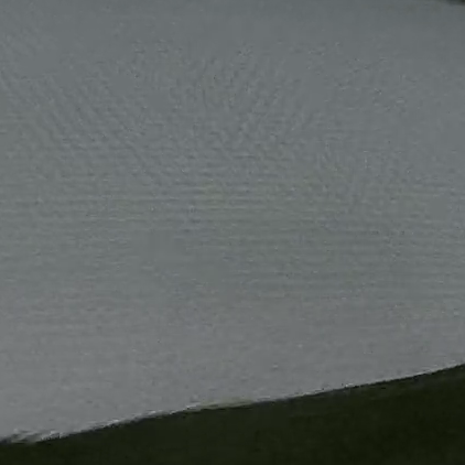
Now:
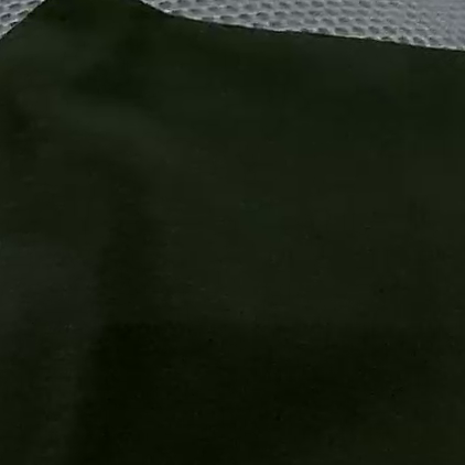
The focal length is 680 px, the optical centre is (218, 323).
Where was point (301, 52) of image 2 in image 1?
out of view
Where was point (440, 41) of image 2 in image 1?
out of view
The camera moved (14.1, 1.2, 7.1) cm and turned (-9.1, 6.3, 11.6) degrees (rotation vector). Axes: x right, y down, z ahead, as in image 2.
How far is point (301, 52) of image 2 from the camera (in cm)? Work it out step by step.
Match in image 1: out of view, so can't triangulate
Estimated depth ≈ 17.7 cm
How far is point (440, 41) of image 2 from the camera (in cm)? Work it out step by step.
Match in image 1: out of view, so can't triangulate
Estimated depth ≈ 20.5 cm
